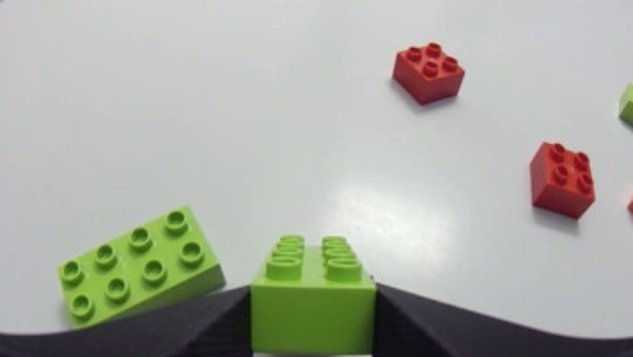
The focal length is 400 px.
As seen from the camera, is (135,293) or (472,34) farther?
(472,34)

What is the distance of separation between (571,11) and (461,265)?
377 mm

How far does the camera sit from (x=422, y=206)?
0.187 m

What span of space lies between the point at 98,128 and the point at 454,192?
200 millimetres

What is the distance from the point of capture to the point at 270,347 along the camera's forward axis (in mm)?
95

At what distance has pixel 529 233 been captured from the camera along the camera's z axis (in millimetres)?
180

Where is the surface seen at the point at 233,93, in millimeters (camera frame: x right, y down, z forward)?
(-49, -50, 231)

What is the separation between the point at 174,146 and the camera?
0.665 feet

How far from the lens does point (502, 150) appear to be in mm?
214

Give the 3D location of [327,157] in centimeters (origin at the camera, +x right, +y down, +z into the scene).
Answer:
(0.5, -1.1, 20.3)

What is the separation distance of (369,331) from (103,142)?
180 millimetres

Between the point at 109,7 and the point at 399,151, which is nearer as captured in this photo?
the point at 399,151

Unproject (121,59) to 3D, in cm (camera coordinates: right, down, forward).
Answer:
(-13.7, -8.4, 25.2)

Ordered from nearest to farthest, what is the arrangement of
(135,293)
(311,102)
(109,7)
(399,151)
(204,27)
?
(135,293) < (399,151) < (311,102) < (204,27) < (109,7)

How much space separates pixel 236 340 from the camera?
0.265ft

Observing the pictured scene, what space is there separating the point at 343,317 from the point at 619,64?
0.389 metres

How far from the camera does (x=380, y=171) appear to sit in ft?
0.654

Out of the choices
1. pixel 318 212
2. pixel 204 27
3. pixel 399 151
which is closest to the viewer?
pixel 318 212

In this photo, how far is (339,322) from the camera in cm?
9.5

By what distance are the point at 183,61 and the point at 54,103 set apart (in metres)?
0.094

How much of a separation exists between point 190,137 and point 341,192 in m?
0.086

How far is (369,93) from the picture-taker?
237 millimetres

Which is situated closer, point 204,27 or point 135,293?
point 135,293
